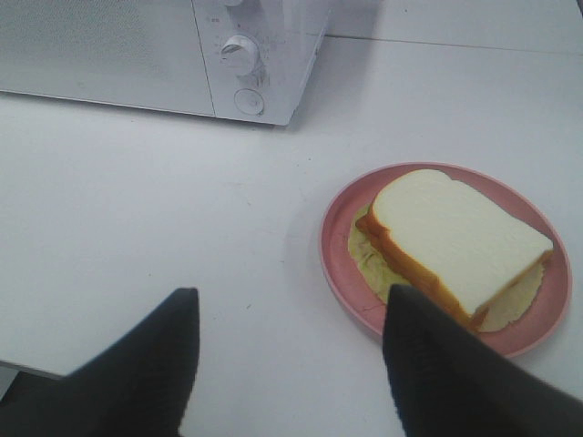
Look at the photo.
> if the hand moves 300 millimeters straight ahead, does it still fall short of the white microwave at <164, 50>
yes
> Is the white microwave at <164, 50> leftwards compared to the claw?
yes
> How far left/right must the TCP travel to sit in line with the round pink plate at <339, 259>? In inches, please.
1.9 inches right
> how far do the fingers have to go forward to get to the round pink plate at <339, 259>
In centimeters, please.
about 26.5 centimeters
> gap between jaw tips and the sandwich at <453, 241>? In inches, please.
about 11.3 inches
